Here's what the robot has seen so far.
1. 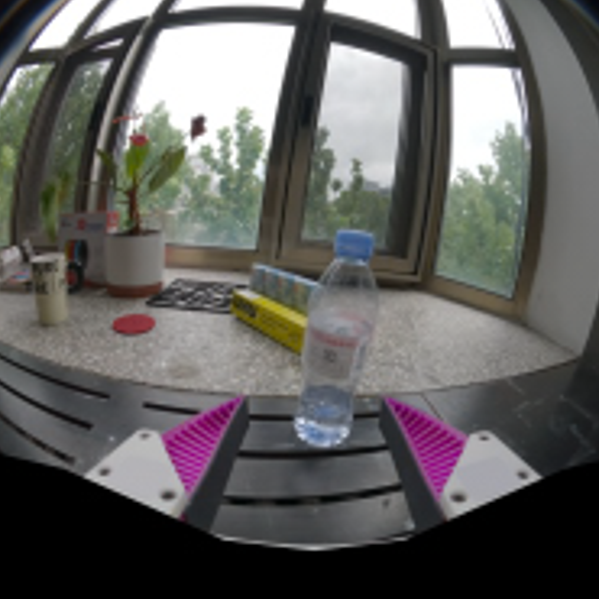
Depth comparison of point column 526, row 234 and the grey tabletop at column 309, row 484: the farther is point column 526, row 234.
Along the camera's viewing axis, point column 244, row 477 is 0.215 m out.
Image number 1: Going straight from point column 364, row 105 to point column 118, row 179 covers 0.988 m.
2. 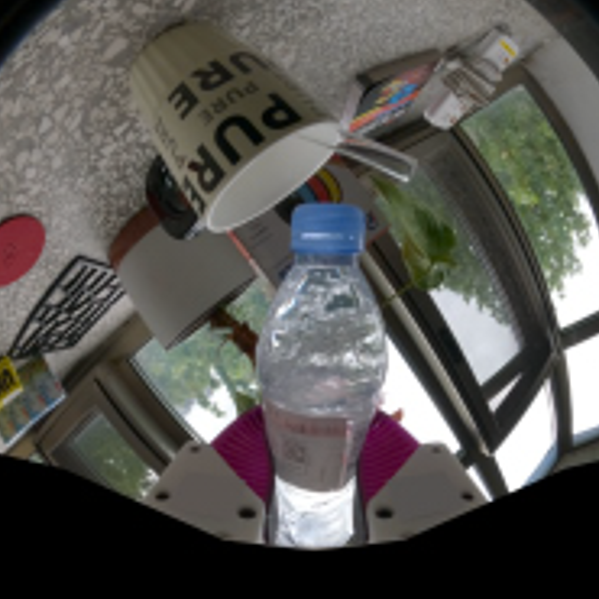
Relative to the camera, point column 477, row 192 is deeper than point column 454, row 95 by 0.418 m.
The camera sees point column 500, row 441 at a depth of 0.746 m.
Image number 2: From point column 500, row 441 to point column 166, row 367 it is 1.161 m.
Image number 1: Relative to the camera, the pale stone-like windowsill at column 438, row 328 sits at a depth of 0.652 m.
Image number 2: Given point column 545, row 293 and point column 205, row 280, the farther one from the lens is point column 545, row 293.
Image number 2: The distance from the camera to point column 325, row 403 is 0.095 m.
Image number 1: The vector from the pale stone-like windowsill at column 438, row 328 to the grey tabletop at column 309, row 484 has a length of 0.562 m.
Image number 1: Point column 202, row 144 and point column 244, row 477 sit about 1.028 m from each other.
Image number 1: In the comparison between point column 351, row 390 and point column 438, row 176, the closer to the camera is point column 351, row 390.
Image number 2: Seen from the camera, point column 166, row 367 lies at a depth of 0.708 m.
